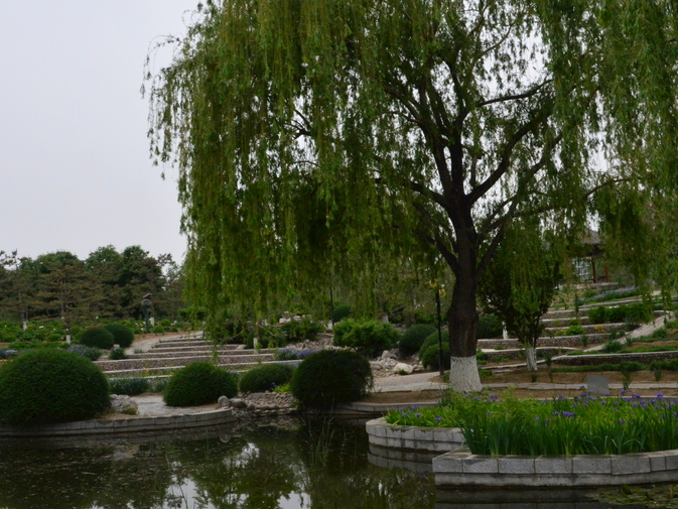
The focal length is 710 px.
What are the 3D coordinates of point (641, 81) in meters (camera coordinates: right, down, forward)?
(2.69, -1.54, 6.30)

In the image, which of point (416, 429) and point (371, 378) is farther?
point (371, 378)

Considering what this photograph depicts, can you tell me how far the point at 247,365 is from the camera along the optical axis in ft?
75.7

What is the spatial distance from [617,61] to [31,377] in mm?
10384

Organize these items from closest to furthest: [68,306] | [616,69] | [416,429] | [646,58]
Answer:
[646,58] < [616,69] < [416,429] < [68,306]

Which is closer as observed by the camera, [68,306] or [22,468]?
[22,468]

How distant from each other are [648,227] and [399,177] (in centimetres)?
391

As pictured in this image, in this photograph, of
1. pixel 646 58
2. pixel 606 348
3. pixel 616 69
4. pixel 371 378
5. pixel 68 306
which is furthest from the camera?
pixel 68 306

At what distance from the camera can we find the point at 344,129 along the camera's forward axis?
31.2 feet

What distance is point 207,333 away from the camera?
1073cm

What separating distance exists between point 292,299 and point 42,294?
28.7 meters

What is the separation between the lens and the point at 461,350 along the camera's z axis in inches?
450

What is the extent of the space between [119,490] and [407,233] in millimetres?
5238

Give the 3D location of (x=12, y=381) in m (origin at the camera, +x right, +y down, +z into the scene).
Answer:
(-5.58, 2.17, 12.34)

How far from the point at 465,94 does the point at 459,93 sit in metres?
0.11

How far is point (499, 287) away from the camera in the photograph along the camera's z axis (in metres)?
14.8

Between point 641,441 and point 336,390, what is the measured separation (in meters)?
7.01

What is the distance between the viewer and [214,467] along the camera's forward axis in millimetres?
8900

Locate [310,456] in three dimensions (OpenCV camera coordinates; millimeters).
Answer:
(-366, 2634, 9323)

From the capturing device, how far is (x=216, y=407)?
1399cm

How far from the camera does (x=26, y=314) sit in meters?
40.9

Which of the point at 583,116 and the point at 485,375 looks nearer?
the point at 583,116

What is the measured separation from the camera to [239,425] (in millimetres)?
13007
